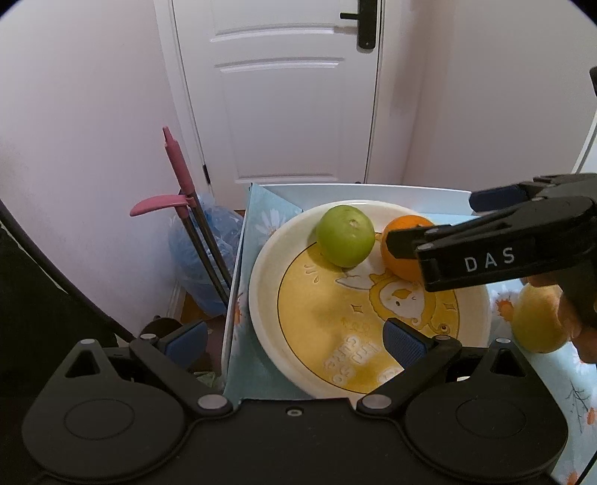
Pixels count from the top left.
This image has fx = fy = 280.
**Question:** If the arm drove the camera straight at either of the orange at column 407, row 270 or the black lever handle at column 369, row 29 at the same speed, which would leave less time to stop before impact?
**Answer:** the orange

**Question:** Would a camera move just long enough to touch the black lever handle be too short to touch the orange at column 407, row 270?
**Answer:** no

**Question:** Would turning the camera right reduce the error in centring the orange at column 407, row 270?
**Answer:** yes

